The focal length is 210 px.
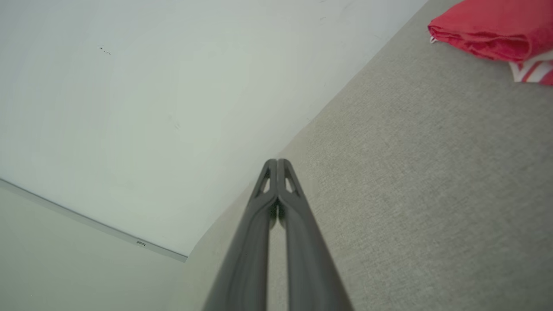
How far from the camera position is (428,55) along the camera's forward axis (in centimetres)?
25.7

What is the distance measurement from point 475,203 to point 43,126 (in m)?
1.103

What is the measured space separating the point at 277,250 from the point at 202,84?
499 mm

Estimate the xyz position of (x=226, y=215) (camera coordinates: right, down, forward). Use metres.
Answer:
(-0.142, 0.182, 0.616)

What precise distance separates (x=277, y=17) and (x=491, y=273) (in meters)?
0.567

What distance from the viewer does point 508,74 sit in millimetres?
167

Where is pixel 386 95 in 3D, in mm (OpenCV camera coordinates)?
(150, -77, 283)

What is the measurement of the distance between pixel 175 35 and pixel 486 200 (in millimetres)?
653

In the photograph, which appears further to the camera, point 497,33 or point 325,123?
point 325,123

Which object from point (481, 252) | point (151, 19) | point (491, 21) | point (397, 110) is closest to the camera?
point (481, 252)

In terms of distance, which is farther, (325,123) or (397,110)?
(325,123)

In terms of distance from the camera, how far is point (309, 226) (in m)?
0.068

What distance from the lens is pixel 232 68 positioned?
1.882ft

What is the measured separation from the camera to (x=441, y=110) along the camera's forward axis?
0.201 meters

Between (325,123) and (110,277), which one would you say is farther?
(110,277)

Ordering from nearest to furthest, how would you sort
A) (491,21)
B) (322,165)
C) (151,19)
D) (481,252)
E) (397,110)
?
(481,252)
(491,21)
(397,110)
(322,165)
(151,19)

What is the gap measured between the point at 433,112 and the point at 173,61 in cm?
60.2

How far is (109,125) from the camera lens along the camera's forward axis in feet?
2.259

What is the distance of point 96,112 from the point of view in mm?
663

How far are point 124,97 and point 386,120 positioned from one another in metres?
0.715

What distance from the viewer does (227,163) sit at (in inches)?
29.72

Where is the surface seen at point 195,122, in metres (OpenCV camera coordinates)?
(-0.252, -0.096, 0.672)

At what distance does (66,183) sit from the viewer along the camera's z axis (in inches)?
33.23
